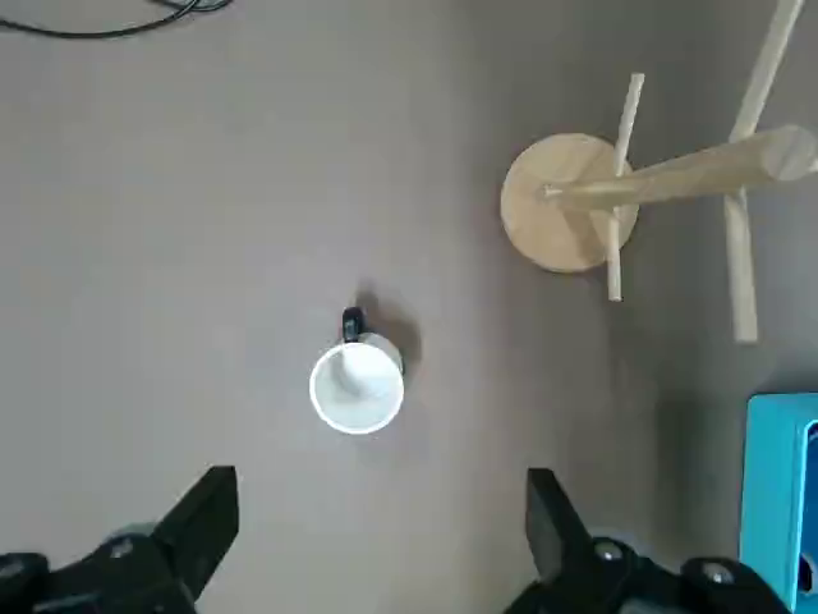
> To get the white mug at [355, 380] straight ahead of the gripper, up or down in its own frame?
down
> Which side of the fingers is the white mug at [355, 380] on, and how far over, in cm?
left: 6.4 centimetres
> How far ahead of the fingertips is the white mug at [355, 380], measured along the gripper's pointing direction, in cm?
around 42.1 centimetres
